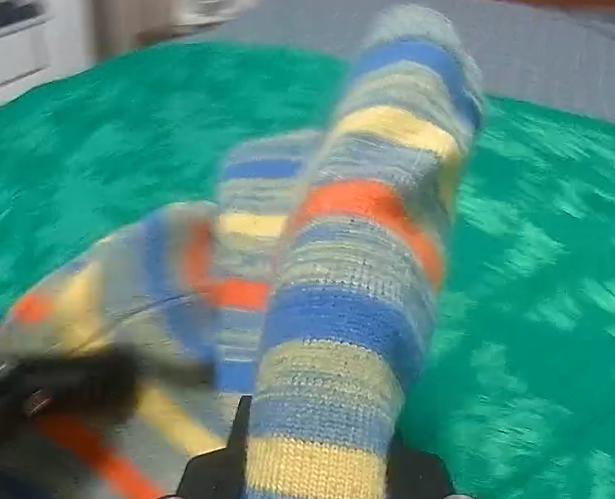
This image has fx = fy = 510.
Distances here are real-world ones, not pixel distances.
The distance from point (x=560, y=373) to point (x=339, y=21) is 42 inches.
Comparing how far point (x=231, y=105) and point (x=560, y=373) are from the camera, the farther is point (x=231, y=105).
The nearer to the camera, of point (x=100, y=66) and point (x=339, y=21), is point (x=100, y=66).
The depth of point (x=553, y=205) is 18 inches.
The direct distance between point (x=92, y=128) and point (x=117, y=41) works out to 62 inches.
